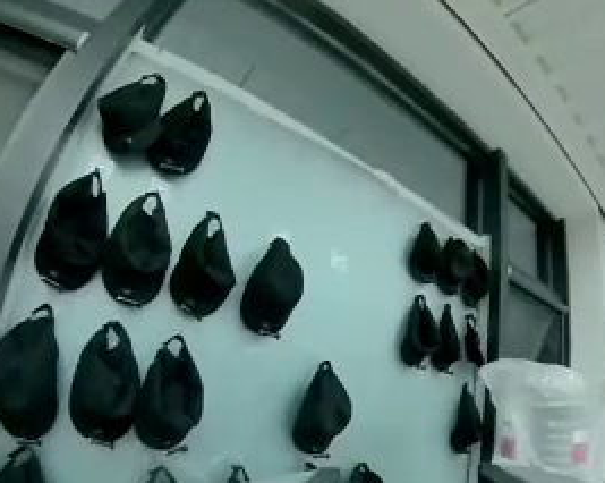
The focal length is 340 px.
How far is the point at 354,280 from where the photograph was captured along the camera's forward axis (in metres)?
1.133

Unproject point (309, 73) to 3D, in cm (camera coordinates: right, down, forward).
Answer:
(0.3, -67.5, 137.1)

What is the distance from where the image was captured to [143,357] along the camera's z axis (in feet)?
2.610

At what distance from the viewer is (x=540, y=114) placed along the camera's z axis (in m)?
1.502

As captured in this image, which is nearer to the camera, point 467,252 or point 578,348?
point 467,252

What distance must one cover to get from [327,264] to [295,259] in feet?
0.578

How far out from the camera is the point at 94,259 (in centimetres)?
77.4

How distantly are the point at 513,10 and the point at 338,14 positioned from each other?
2.662 ft

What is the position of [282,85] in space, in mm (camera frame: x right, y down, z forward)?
(-93, -582, 1291)

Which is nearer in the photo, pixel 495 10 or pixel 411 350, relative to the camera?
pixel 411 350

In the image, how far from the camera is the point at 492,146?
5.668ft

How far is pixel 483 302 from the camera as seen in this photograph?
1.400m

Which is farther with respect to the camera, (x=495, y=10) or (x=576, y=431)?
(x=495, y=10)

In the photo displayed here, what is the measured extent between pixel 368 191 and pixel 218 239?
1.945 ft

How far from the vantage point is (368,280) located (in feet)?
3.810

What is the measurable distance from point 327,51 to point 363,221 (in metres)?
0.798

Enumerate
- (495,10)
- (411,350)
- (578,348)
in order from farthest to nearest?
1. (578,348)
2. (495,10)
3. (411,350)

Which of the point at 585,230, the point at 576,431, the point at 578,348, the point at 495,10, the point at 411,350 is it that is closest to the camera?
the point at 576,431

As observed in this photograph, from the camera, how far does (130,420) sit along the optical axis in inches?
27.41

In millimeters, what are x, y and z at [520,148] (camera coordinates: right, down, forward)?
(1182, -575, 1664)

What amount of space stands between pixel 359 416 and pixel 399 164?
1.085 metres

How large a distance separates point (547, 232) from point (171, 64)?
2.476 meters

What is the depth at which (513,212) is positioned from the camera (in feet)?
6.474
